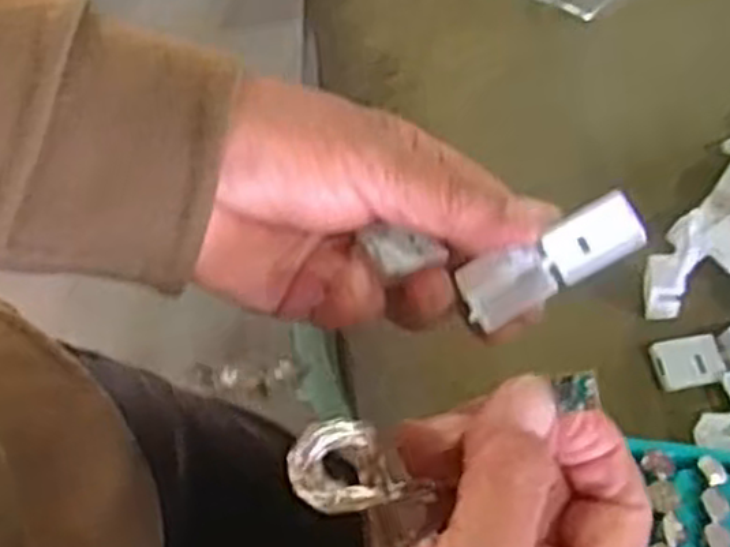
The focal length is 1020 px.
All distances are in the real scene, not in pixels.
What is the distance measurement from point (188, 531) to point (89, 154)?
0.756ft

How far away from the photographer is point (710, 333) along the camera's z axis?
1.312 feet

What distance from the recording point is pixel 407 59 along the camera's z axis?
457mm

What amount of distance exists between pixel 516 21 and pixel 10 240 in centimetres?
26.4

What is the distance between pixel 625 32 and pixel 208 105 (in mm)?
254

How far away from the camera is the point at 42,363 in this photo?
0.46 meters

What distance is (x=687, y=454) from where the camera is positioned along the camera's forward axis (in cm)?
35.3

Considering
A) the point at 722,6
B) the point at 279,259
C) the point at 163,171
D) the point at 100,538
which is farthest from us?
the point at 722,6

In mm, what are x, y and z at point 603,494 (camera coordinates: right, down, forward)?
(63, 58, 270)

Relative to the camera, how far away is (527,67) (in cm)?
45.8

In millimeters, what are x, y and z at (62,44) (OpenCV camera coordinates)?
(-84, -64, 282)

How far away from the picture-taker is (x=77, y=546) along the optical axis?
0.42 m

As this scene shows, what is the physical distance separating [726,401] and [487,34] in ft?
0.63

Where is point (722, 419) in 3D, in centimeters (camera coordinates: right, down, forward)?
(13.4, 5.5, 38.3)

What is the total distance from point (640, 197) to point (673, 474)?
5.36 inches

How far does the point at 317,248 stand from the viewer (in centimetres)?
32.7

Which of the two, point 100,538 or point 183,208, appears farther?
point 100,538

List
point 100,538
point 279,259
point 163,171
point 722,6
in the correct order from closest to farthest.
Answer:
point 163,171, point 279,259, point 100,538, point 722,6

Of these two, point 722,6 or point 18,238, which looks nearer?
point 18,238

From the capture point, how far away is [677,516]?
344 millimetres

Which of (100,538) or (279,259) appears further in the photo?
(100,538)

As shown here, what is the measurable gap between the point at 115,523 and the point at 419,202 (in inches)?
9.01

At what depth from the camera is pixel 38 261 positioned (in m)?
0.30
